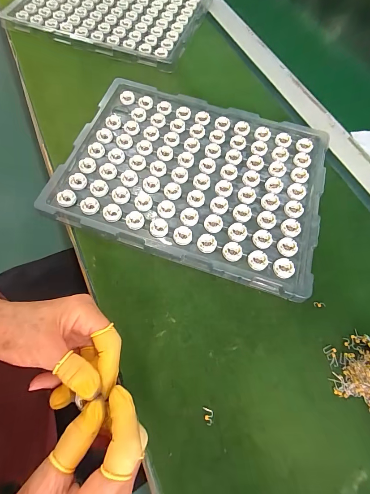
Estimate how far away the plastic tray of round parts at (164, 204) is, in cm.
36.3
